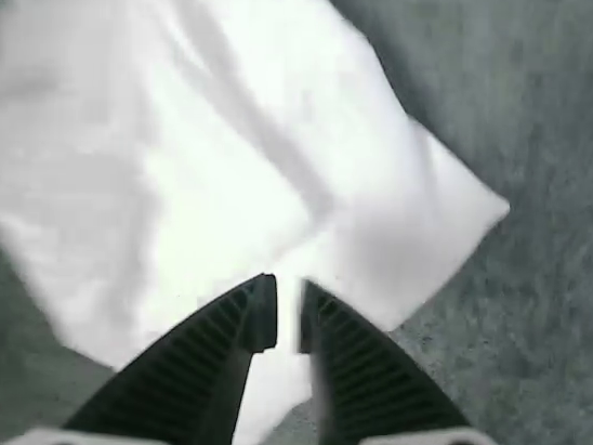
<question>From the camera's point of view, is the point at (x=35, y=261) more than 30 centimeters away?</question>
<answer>no</answer>
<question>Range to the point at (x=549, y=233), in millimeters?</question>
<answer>roughly 203 millimeters</answer>
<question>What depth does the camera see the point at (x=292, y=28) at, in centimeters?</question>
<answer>roughly 17.9 centimeters</answer>
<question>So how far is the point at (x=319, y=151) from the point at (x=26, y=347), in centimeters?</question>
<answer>roughly 14.5 centimeters</answer>
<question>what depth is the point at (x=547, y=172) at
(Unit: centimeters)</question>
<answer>roughly 19.6 centimeters</answer>
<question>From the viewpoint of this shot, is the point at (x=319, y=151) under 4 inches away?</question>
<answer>no</answer>
